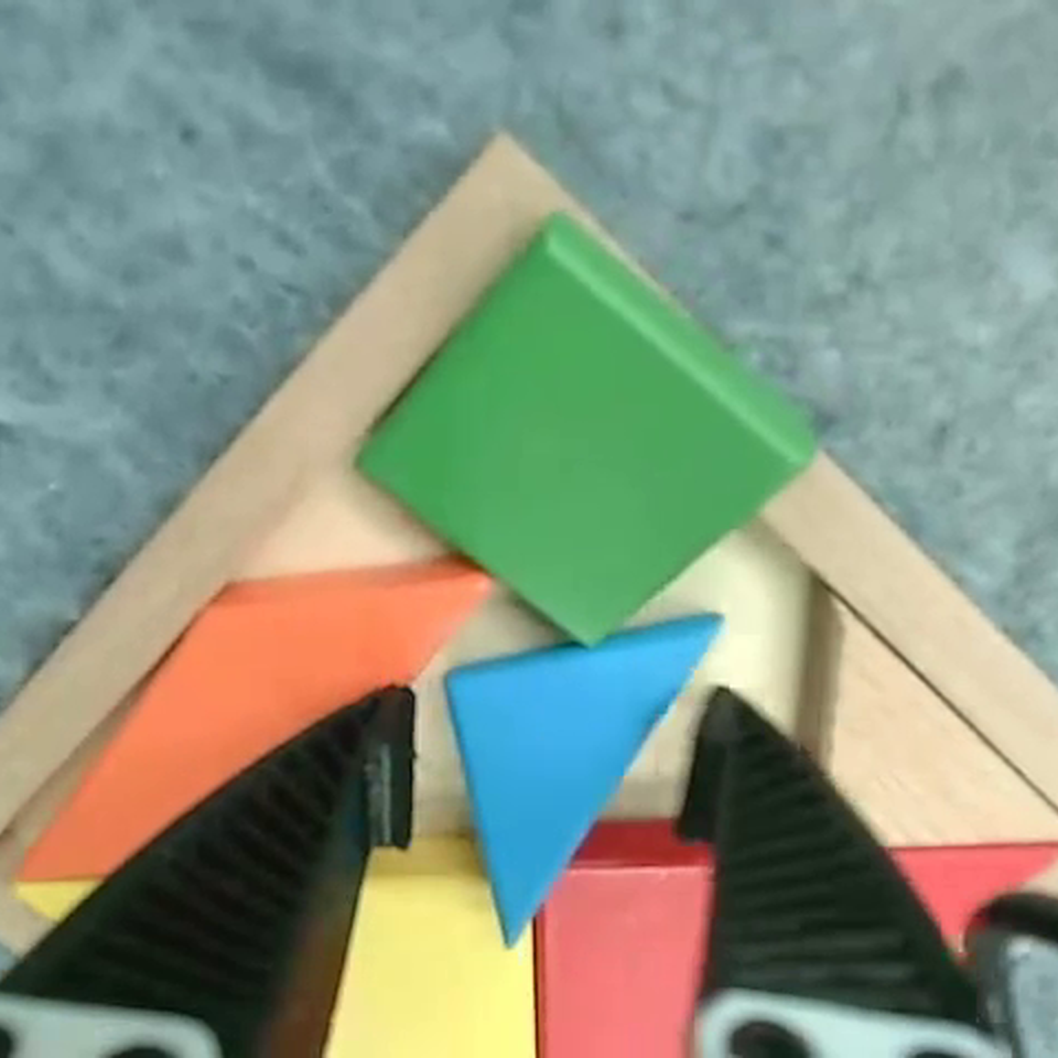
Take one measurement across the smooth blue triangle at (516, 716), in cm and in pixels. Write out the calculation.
Actual span ≈ 2.5 cm
Edge pixels: (449, 672), (618, 784)
Apparent span = √((618 − 449)² + (784 − 672)²) = 203 px
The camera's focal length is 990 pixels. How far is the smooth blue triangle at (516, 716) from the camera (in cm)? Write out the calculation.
Distance = focal length × actual span / apparent span = 990 × 2.5 / 203 = 12.2 cm
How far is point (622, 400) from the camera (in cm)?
10.0
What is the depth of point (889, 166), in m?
0.107
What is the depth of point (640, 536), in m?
0.109
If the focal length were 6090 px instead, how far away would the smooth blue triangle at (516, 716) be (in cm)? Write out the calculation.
Distance = focal length × actual span / apparent span = 6090 × 2.5 / 203 = 75.0 cm
